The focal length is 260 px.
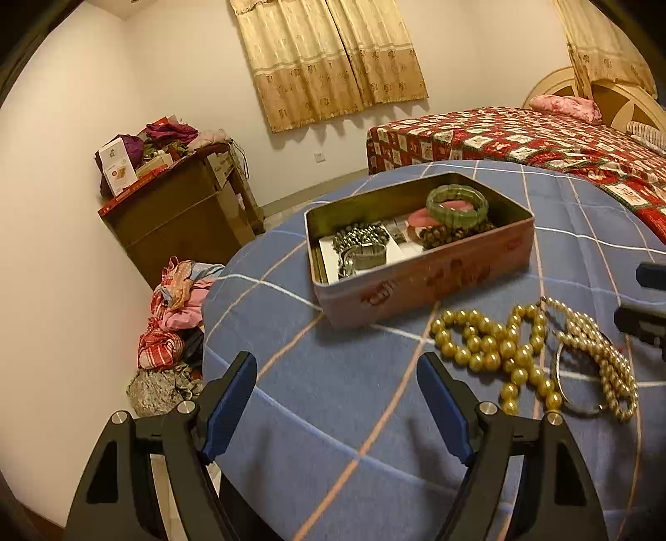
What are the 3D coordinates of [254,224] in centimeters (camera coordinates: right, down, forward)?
(-65.3, -50.2, 195.6)

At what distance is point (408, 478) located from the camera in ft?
0.326

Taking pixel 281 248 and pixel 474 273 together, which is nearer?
pixel 474 273

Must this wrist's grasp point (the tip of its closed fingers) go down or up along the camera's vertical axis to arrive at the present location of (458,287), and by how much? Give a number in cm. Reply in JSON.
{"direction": "up", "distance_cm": 3.4}

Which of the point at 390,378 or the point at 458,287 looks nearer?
the point at 390,378

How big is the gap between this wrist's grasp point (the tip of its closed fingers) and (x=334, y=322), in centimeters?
6.4

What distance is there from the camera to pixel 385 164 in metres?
1.316

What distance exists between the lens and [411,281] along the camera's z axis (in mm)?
179

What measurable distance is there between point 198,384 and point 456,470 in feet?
3.365

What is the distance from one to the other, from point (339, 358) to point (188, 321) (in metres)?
0.947

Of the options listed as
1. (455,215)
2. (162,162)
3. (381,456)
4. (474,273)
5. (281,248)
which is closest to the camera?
(381,456)

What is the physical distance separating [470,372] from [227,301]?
0.240 meters

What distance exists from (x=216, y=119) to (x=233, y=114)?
0.147m

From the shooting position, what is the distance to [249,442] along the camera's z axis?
0.133m

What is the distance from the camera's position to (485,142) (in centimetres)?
56.3

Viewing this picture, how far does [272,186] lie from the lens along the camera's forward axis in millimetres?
2151

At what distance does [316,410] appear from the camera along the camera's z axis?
0.476ft

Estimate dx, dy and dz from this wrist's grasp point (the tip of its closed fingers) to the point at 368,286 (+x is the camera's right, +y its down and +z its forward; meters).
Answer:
(0.023, -0.035, 0.045)

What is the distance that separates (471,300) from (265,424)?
0.175 metres

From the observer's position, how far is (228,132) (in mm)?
1741

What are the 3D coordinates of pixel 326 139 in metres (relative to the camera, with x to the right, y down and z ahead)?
(-0.084, -1.315, 2.022)

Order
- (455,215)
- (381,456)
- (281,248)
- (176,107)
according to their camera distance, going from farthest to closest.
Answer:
(176,107) > (281,248) > (455,215) > (381,456)

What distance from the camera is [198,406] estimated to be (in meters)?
0.071

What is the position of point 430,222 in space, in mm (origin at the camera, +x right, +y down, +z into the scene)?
(96, -66, 243)

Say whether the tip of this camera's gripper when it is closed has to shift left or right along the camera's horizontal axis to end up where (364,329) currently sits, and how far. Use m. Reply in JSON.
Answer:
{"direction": "right", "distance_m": 0.023}

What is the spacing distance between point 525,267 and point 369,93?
228.8cm
